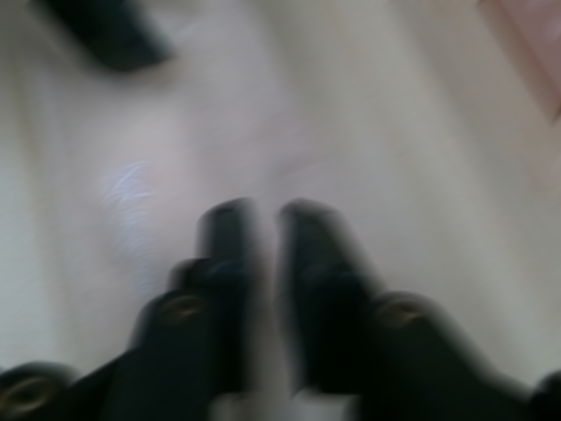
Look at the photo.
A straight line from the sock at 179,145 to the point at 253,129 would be 2.4 cm long.
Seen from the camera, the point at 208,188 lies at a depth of 12.6 cm.
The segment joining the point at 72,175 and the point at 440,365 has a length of 11.0 cm.
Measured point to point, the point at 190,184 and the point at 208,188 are 0.9 cm apart.
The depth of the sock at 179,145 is 13.7 cm.
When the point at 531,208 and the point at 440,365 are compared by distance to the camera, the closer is the point at 440,365.
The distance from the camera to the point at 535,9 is 17.5 cm.
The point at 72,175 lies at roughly 12.6 cm from the camera.
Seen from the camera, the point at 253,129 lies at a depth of 14.3 cm.
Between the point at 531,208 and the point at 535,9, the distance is 7.6 cm.
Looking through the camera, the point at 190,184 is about 13.2 cm away.
